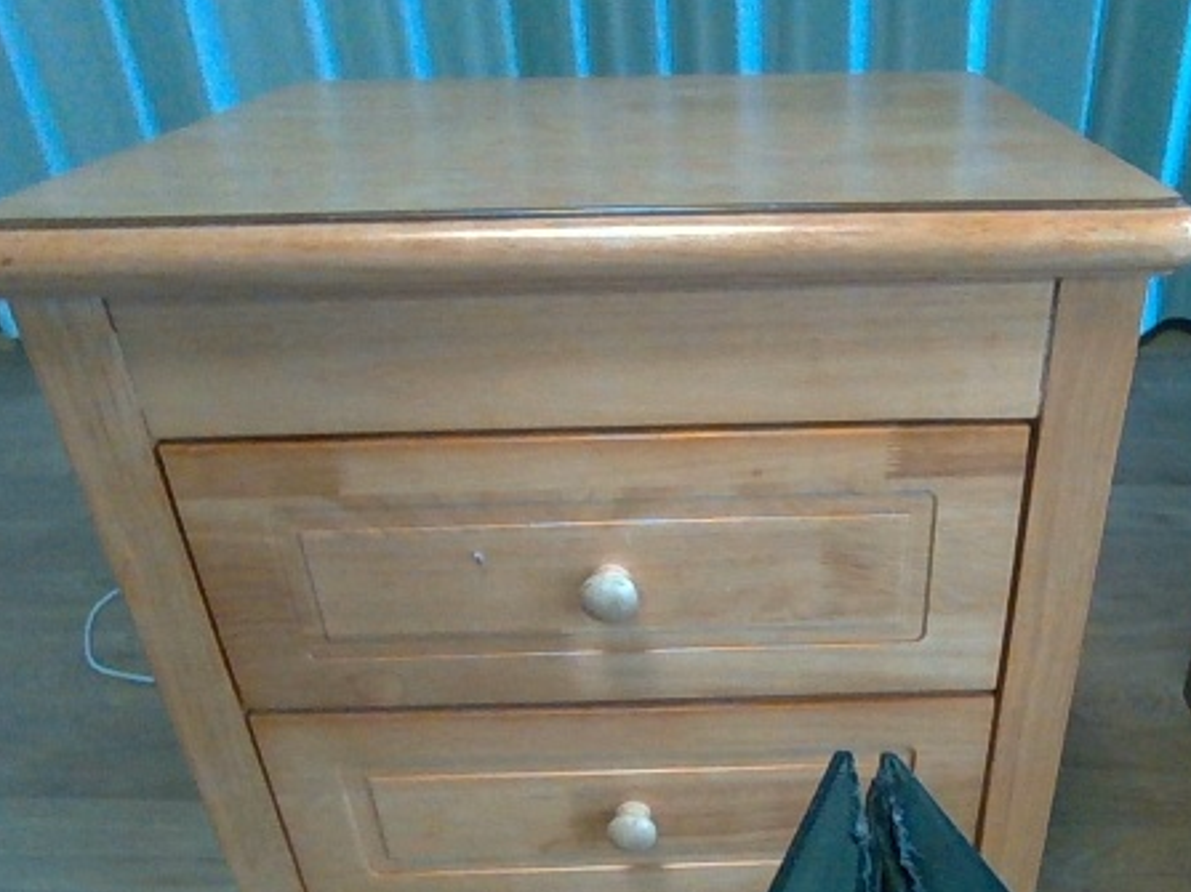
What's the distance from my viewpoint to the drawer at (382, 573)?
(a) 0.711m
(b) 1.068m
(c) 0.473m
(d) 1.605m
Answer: c
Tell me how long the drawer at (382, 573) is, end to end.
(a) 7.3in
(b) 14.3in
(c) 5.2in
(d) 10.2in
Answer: b
